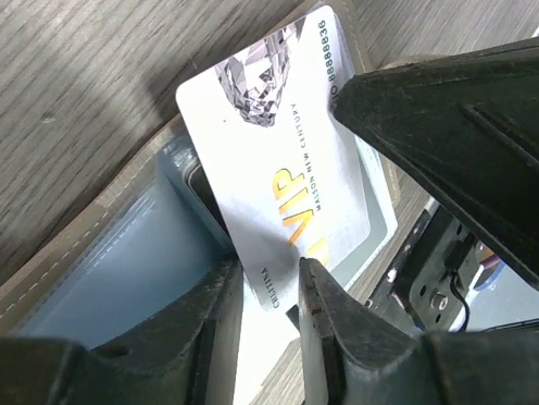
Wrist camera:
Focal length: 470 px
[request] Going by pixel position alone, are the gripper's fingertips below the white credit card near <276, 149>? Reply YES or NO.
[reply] YES
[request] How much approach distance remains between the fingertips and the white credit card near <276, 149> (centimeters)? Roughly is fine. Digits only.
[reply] 2
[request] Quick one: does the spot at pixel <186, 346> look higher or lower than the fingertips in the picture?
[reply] lower
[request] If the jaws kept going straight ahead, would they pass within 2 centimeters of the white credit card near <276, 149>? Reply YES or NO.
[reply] NO
